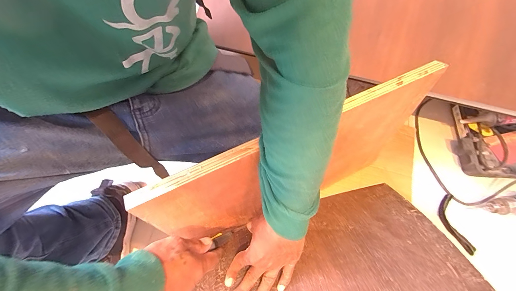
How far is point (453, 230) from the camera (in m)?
0.568
